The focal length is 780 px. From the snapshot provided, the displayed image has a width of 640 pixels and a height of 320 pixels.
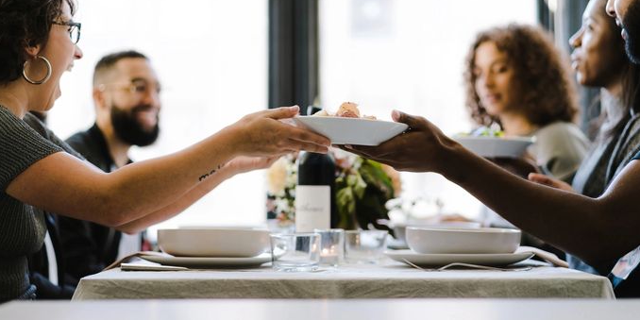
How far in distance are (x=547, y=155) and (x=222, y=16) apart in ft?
6.36

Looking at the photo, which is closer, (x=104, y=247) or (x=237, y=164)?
(x=237, y=164)

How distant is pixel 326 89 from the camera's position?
4.24 meters

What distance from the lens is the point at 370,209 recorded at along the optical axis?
2.28 m

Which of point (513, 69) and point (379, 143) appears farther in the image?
point (513, 69)

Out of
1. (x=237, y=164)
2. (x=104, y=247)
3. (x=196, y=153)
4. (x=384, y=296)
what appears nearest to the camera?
(x=384, y=296)

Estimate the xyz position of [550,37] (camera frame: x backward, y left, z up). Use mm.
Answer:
(-3973, -1184, 629)

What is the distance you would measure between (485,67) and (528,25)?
31cm

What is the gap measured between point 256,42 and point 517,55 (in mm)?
1407

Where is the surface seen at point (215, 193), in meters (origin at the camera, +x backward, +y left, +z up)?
(-4.19, 0.56, -0.18)

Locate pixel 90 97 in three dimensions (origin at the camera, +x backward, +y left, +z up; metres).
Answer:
(-4.12, 1.21, 0.33)

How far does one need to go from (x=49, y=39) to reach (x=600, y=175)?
1.58m

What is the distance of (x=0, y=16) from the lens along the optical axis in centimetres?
175

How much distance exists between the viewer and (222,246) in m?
1.57

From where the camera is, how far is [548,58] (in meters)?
3.61

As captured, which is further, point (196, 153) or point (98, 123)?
point (98, 123)

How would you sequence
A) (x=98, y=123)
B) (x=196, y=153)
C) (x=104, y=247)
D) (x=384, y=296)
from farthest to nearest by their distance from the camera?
(x=98, y=123), (x=104, y=247), (x=196, y=153), (x=384, y=296)

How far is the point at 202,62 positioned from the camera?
4176 millimetres

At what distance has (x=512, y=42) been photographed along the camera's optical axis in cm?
366

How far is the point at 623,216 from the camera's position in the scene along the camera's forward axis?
5.24 feet

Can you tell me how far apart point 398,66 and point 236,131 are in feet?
8.68

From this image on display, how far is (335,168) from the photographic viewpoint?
7.19ft

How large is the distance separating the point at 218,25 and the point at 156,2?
35 centimetres
